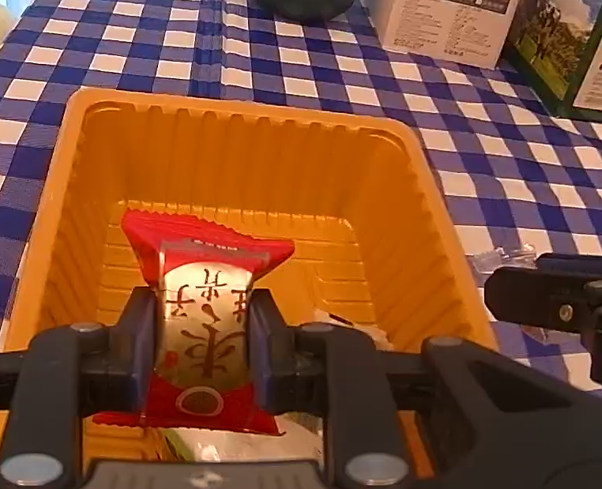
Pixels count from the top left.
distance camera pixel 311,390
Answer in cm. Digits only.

10.1

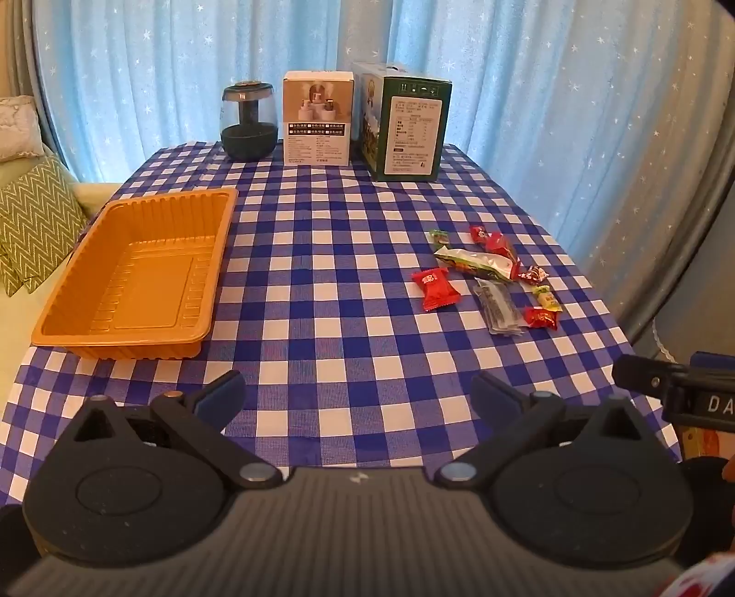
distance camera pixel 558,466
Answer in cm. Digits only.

5.1

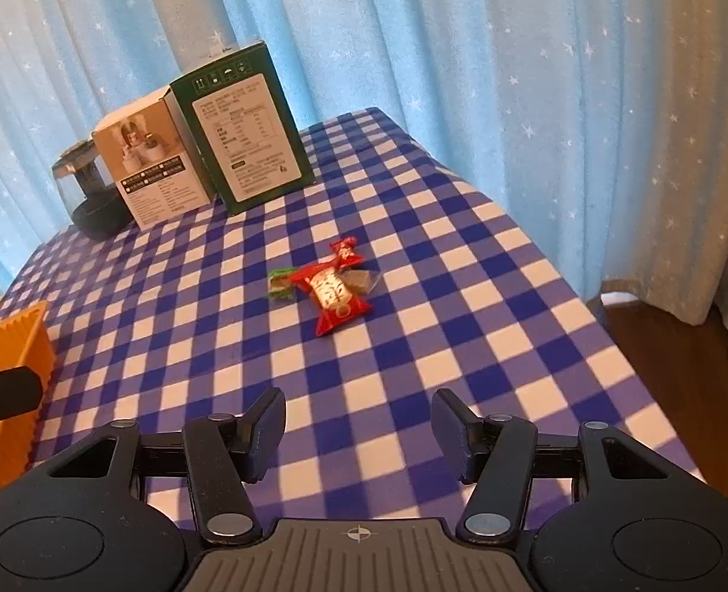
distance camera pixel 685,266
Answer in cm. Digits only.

99.2

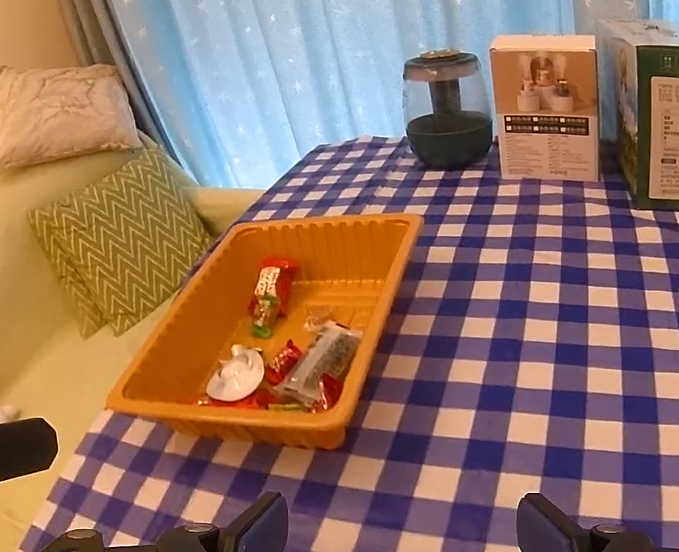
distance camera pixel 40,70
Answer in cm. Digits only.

135.9

